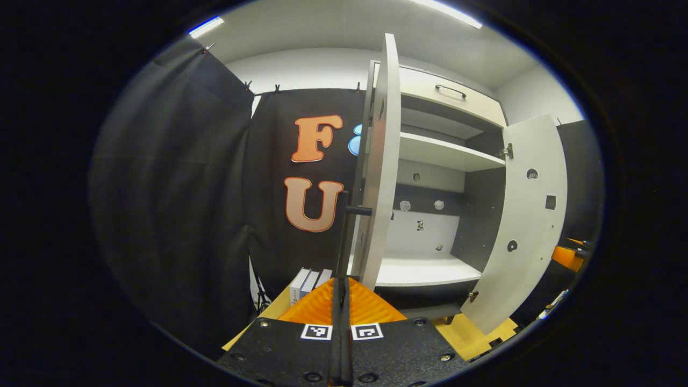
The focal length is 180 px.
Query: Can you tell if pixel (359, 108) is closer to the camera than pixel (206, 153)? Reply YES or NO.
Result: NO
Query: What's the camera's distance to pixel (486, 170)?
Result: 17.4 inches
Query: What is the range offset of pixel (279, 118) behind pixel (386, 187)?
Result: 25.4 inches
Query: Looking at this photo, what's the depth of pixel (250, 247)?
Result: 31.4 inches
